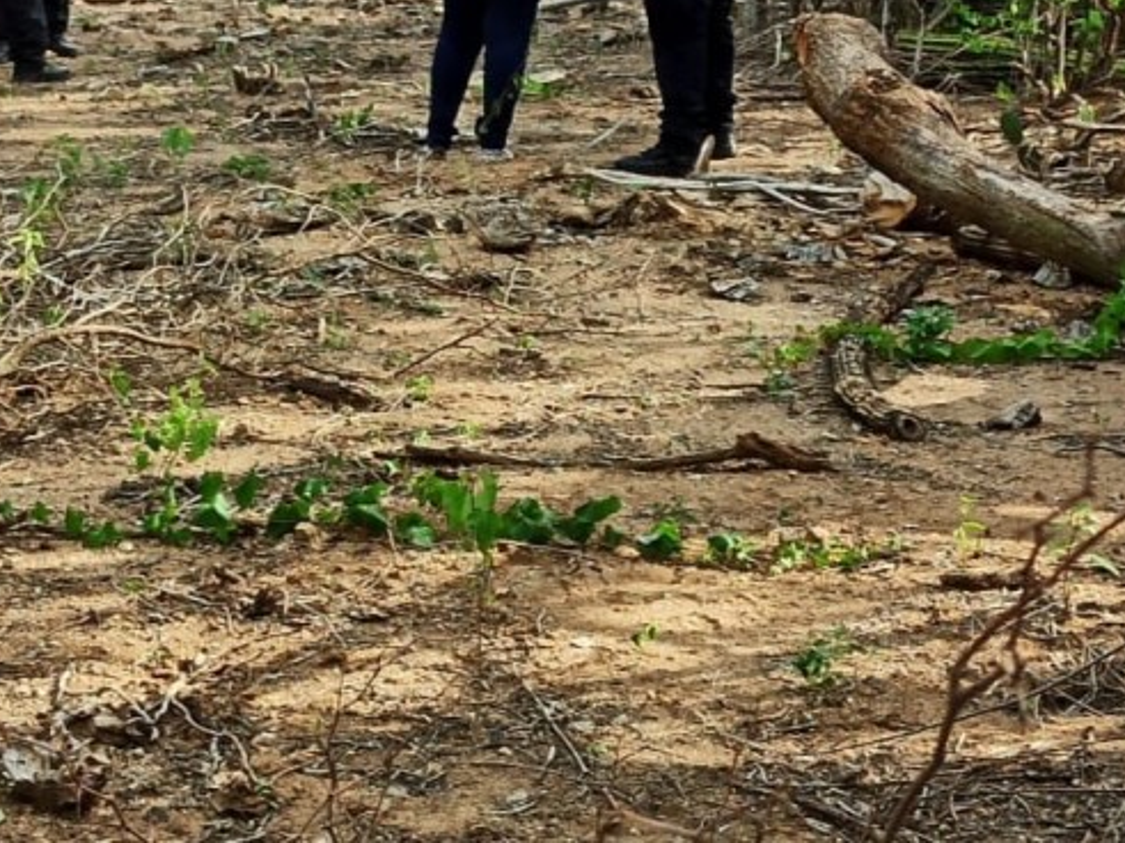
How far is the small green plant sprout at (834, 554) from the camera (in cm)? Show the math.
Edge pixels: (771, 552), (898, 552)
Real size ≈ 26.3 cm
Size in the image = 898 − 771 = 127 px
Focal length ≈ 2200 px
Depth = focal length × real size / size in the image = 2200 × 26.3 / 127 = 455.6 cm
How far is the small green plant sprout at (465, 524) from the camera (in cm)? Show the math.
Edge pixels: (485, 474), (486, 566)
Real size ≈ 18.7 cm
Size in the image = √((486 − 485)² + (566 − 474)²) = 92 px
Depth = focal length × real size / size in the image = 2200 × 18.7 / 92 = 447.2 cm
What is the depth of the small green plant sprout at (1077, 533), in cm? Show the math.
Edge pixels: (1054, 523), (1118, 574)
Real size ≈ 17.1 cm
Size in the image = √((1118 − 1054)² + (574 − 523)²) = 82 px
Depth = focal length × real size / size in the image = 2200 × 17.1 / 82 = 458.8 cm
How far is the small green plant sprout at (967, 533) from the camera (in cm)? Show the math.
Edge pixels: (976, 499), (962, 562)
Real size ≈ 13.6 cm
Size in the image = √((976 − 962)² + (562 − 499)²) = 65 px
Depth = focal length × real size / size in the image = 2200 × 13.6 / 65 = 460.3 cm
